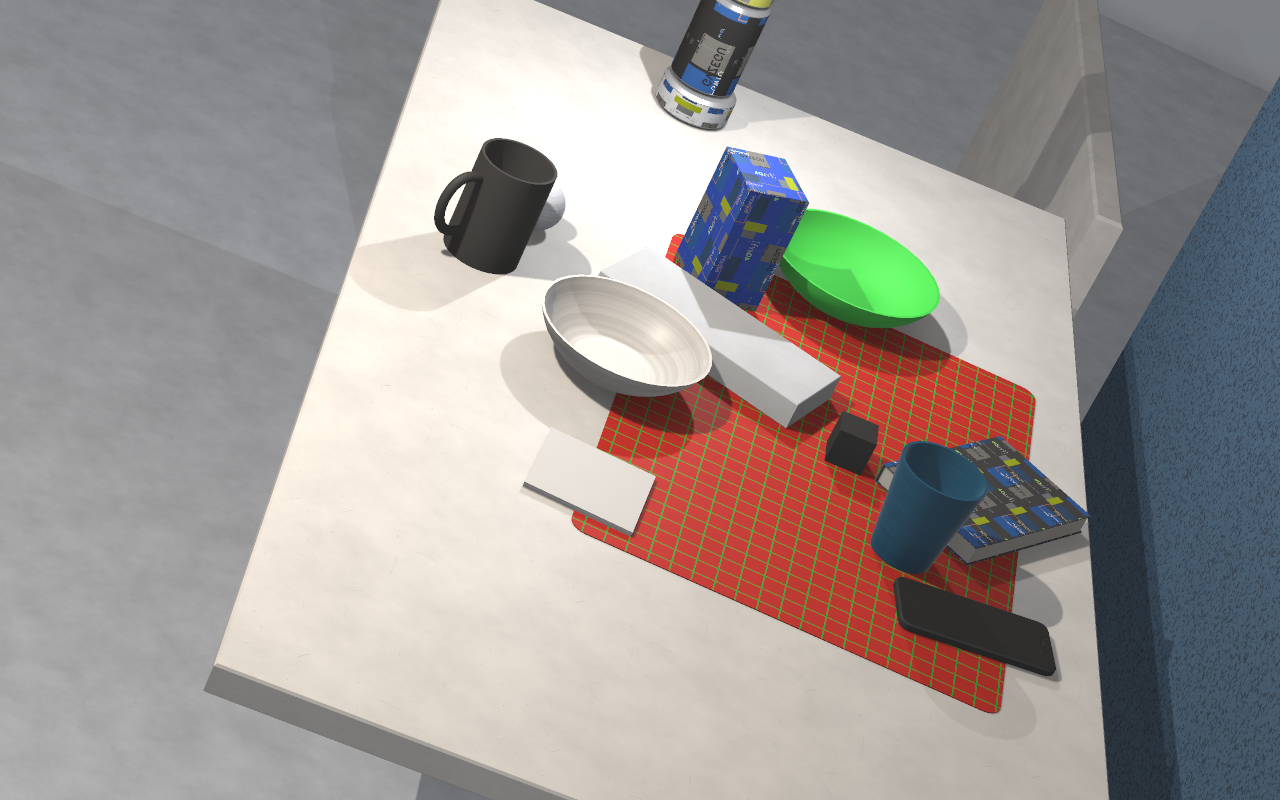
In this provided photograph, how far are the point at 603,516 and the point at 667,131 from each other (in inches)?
30.98

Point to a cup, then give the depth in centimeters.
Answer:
(926, 505), 284.6 centimeters

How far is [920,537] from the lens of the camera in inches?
112.88

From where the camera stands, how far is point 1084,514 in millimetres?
3069

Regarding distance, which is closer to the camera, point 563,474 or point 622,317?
point 563,474

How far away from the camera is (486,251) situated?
3027 millimetres

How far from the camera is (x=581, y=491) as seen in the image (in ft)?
9.127

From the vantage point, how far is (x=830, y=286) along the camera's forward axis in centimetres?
328.7

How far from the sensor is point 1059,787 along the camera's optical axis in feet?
8.892

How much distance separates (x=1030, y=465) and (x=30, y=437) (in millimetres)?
1318

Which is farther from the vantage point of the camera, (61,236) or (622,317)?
(61,236)

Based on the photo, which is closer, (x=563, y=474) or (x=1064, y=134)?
(x=563, y=474)

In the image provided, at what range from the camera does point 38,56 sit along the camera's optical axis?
4575 millimetres

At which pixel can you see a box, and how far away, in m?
(735, 341), 3.060 m

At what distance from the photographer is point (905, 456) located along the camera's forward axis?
288.6 centimetres

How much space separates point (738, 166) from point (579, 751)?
2.697 feet

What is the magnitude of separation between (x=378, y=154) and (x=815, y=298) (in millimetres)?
1659

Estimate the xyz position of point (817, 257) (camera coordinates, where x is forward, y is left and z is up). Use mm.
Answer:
(3317, -184, 148)

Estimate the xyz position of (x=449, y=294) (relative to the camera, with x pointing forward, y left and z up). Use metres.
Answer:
(2.980, 0.177, 0.098)
